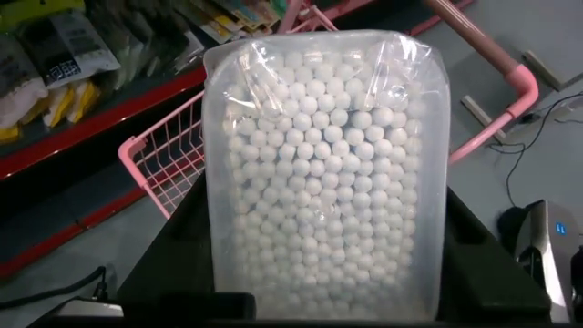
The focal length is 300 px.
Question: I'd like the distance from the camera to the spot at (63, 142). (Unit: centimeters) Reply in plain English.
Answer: Looking through the camera, the spot at (63, 142) is about 71.5cm away.

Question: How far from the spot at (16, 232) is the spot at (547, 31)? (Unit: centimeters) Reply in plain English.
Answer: The straight-line distance between the spot at (547, 31) and the spot at (16, 232) is 329.1cm.

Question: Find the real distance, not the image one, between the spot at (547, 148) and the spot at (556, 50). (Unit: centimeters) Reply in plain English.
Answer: Measured in 3D, the distance from the spot at (547, 148) to the spot at (556, 50) is 95.3cm.

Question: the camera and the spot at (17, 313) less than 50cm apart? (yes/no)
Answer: No.

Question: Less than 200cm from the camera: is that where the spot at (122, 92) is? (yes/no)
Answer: Yes.

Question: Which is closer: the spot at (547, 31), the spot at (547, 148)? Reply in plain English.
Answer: When the spot at (547, 31) and the spot at (547, 148) are compared by distance to the camera, the closer is the spot at (547, 148).

